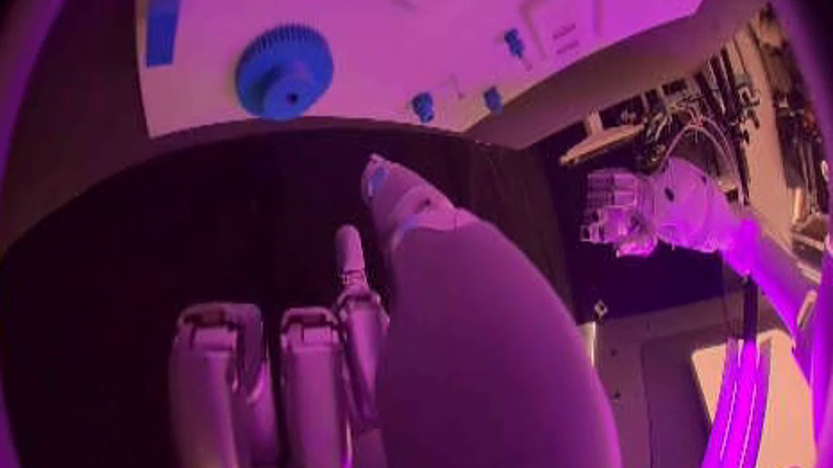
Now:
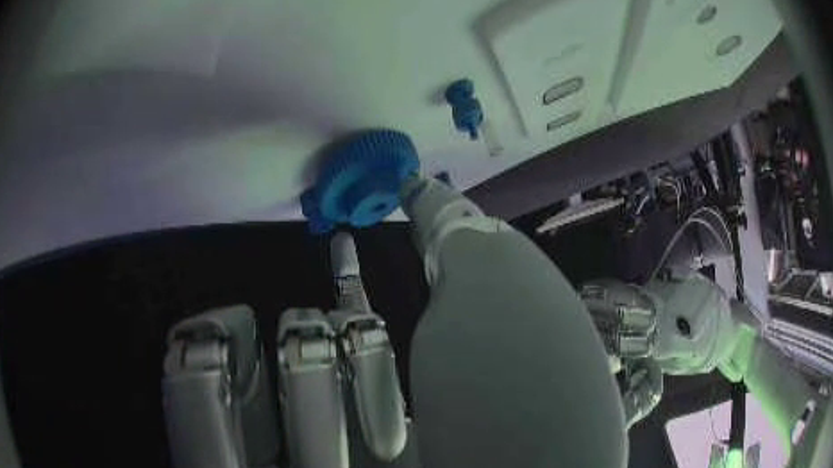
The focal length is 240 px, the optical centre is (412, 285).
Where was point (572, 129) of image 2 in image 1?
[575, 53]
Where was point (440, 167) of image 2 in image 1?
[492, 82]
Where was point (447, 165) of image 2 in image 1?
[497, 81]
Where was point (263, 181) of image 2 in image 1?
[400, 84]
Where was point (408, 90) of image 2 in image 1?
[487, 35]
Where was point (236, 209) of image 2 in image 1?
[372, 106]
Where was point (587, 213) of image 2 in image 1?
[608, 140]
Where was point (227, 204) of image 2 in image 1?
[371, 100]
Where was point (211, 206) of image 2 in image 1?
[362, 100]
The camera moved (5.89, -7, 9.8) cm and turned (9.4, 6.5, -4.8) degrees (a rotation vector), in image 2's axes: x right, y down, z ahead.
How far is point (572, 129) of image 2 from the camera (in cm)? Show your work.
In image 1: (575, 53)
Lens distortion: too large to triangulate
Depth by eye ≈ 15.1 cm
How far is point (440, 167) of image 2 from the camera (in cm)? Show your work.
In image 1: (492, 82)
Lens distortion: too large to triangulate
Depth by eye ≈ 17.8 cm
